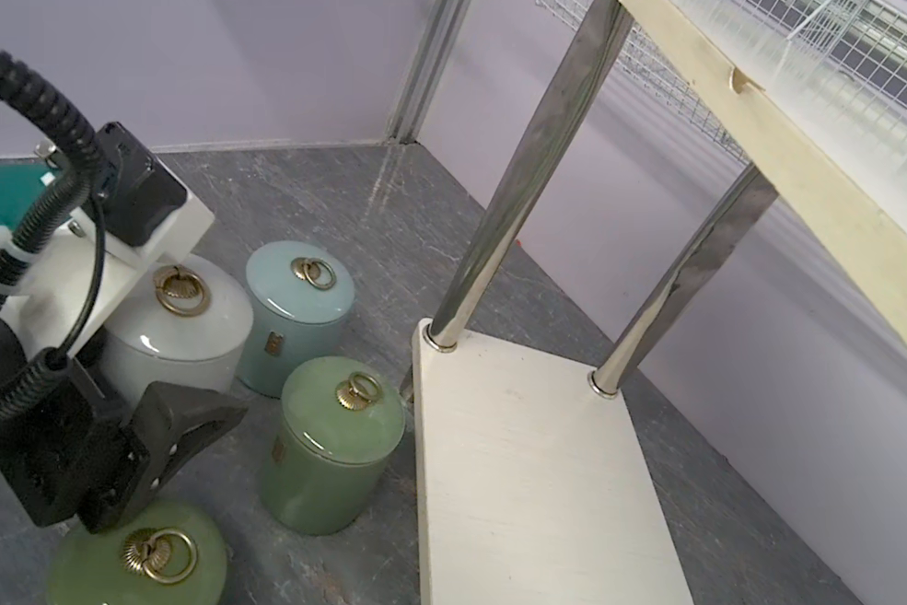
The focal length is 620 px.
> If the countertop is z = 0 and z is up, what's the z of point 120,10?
106 mm.
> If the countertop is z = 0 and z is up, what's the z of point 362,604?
0 mm.
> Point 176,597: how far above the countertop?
78 mm.
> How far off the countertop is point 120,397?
166 mm.
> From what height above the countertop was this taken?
379 mm.
